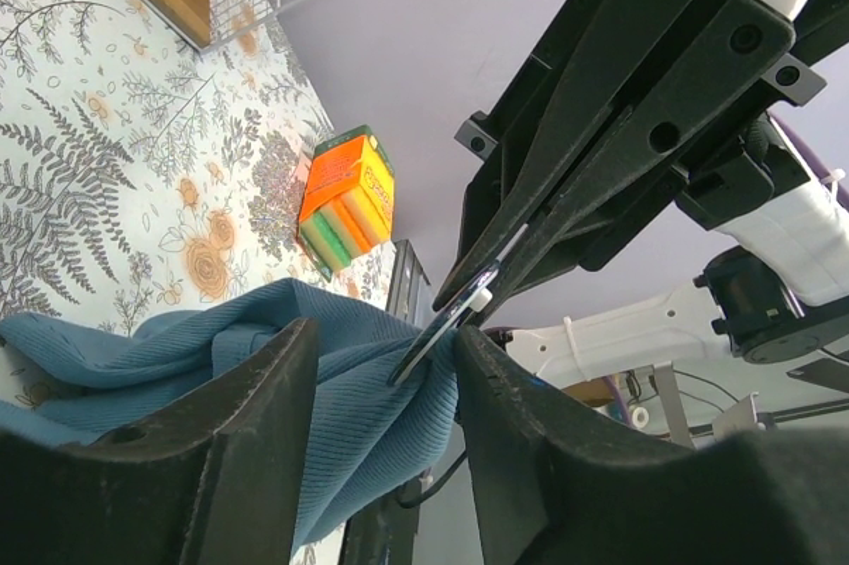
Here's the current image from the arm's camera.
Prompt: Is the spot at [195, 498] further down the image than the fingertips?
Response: yes

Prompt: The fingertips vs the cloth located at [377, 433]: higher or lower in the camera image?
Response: higher

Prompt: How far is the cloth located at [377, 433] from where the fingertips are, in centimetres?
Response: 2.9

